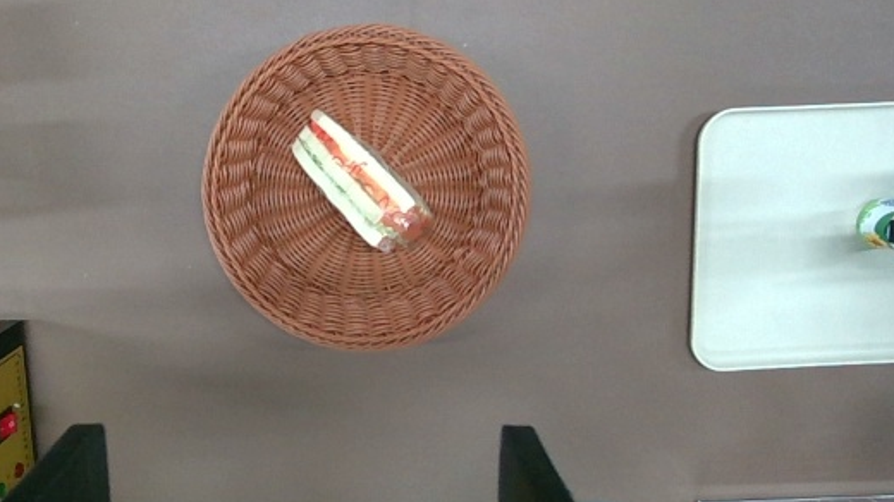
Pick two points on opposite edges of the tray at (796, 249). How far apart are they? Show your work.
Physical size: about 25.9 cm
Endpoints: (796, 107), (796, 367)
Size in pixels = 367 - 107 = 260 px
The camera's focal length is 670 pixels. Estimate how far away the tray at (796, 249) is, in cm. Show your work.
Depth = focal length * physical size / size in pixels = 670 * 25.9 / 260 = 66.7 cm
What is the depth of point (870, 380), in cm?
67.8
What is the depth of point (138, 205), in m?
0.633
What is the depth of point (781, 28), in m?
0.619
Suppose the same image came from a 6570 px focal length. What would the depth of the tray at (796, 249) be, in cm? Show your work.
Depth = focal length * physical size / size in pixels = 6570 * 25.9 / 260 = 654.5 cm
